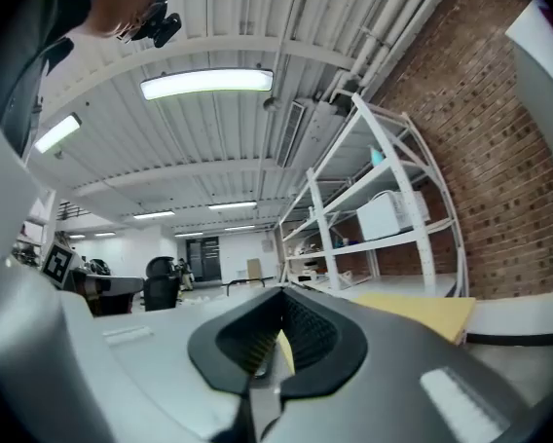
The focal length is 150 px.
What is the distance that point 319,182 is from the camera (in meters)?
1.584

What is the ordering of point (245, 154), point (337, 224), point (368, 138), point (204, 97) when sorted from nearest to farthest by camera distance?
point (368, 138)
point (204, 97)
point (337, 224)
point (245, 154)

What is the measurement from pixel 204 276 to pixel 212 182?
13.495 ft

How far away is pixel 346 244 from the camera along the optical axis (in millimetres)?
1559

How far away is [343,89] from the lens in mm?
1094

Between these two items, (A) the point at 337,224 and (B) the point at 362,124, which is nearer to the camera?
(B) the point at 362,124

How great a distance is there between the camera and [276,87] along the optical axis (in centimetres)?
127.9

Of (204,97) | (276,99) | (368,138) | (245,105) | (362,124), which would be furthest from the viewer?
(245,105)

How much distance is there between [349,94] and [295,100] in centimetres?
58.0

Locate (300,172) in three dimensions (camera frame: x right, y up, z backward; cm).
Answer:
(52.6, 108.5, -313.3)

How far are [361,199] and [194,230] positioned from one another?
18.881 feet

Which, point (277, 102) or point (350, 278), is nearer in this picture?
point (277, 102)

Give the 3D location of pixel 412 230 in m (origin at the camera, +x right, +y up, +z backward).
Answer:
(0.816, -0.060, -0.684)

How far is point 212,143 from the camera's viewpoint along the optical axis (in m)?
1.981

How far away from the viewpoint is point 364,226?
88.3 cm

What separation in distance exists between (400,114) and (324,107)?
2.567 ft

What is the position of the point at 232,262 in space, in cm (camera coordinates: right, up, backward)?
(-177.9, -163.9, -569.9)

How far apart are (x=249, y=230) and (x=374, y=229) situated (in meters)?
5.680

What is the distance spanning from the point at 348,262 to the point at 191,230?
5460mm

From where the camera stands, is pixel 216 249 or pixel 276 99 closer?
pixel 276 99

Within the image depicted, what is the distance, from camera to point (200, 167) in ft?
7.580

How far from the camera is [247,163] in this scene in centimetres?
246.0

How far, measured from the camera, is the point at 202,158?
2.236 metres
